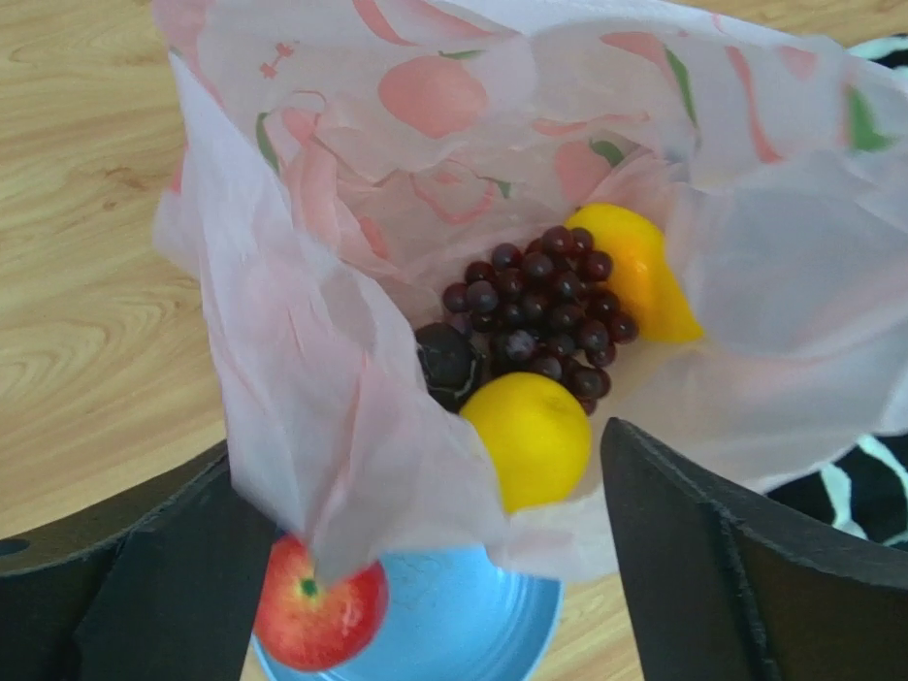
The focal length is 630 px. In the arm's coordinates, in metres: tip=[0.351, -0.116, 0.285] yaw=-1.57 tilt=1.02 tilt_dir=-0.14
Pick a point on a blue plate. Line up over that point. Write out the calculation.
Blue plate: pixel (459, 646)
Going straight down, the gripper lands at: (357, 434)
Gap right in the picture ≈ 0.071 m
Gap up in the picture ≈ -0.139 m
Picture right, in the arm's axes = (cos(yaw), sin(yaw)) = (cos(-1.57), sin(-1.57)) = (0.001, -1.000)
Picture up, in the arm's axes = (-sin(yaw), cos(yaw)) = (1.000, 0.001)
Move = gap right * picture right + gap up * picture up = 0.071 * (0.001, -1.000) + (-0.139) * (1.000, 0.001) = (-0.139, -0.071) m
Goal = tip + move = (0.351, -0.116) + (-0.139, -0.071) = (0.212, -0.187) m
Distance to move = sqrt((-0.139)^2 + (-0.071)^2) = 0.156 m
Lined up before the move (within 0.02 m)? 0.156 >= 0.02, so no
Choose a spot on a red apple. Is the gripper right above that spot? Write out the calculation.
Red apple: pixel (316, 622)
Going straight down, the gripper lands at: (357, 434)
Gap right in the picture ≈ -0.024 m
Gap up in the picture ≈ -0.097 m
Picture right, in the arm's axes = (cos(yaw), sin(yaw)) = (cos(-1.57), sin(-1.57)) = (0.001, -1.000)
Picture up, in the arm's axes = (-sin(yaw), cos(yaw)) = (1.000, 0.001)
Move = gap right * picture right + gap up * picture up = -0.024 * (0.001, -1.000) + (-0.097) * (1.000, 0.001) = (-0.097, 0.024) m
Goal = tip + move = (0.351, -0.116) + (-0.097, 0.024) = (0.254, -0.092) m
Distance to move = sqrt((-0.097)^2 + 0.024^2) = 0.100 m
Lined up (within 0.02 m)? 0.100 >= 0.02, so no
